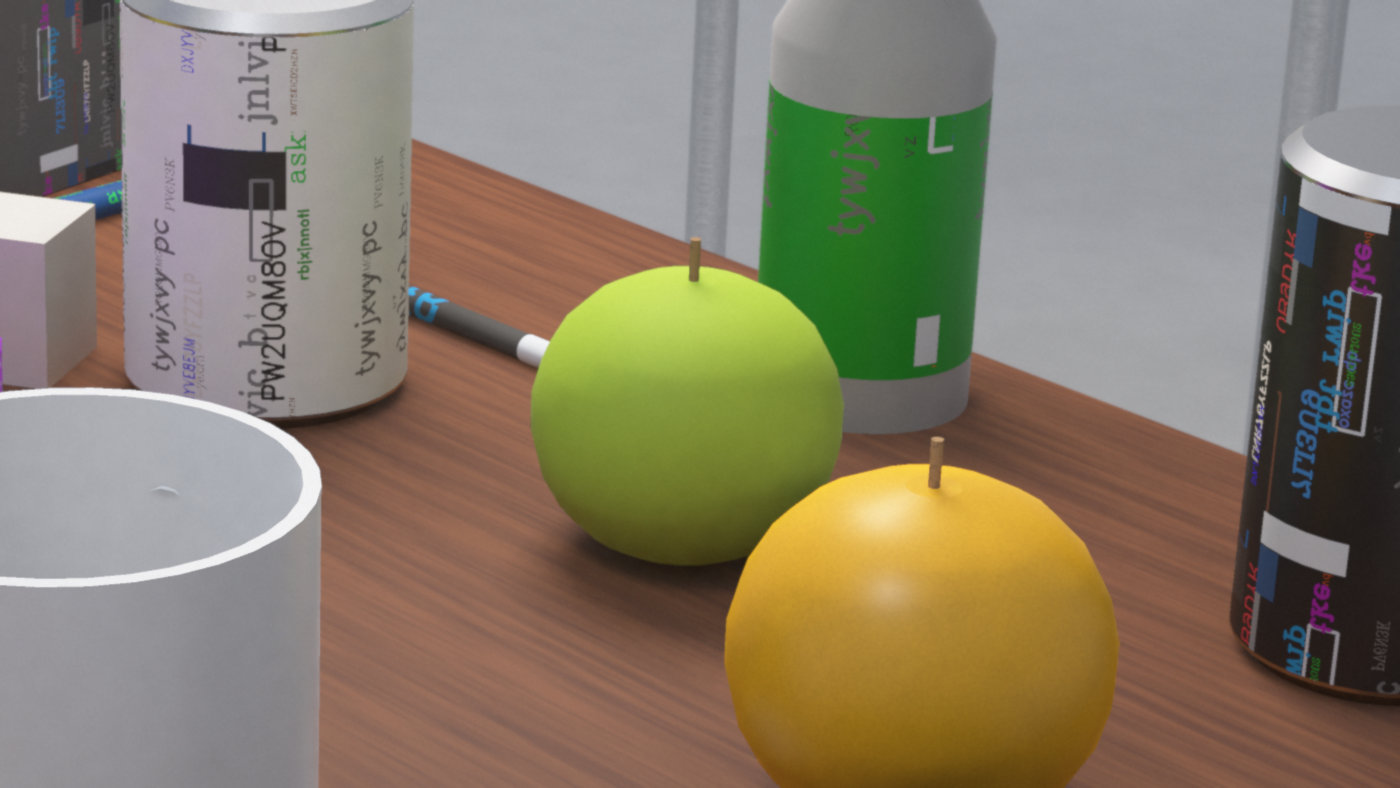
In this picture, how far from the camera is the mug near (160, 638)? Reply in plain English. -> Roughly 58.4cm from the viewpoint.
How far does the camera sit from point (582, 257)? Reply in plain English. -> Roughly 105.6cm.
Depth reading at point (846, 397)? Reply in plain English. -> It's 93.5cm away.
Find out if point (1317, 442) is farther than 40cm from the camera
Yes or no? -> Yes
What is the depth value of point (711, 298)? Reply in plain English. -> It's roughly 83.2cm from the lens.
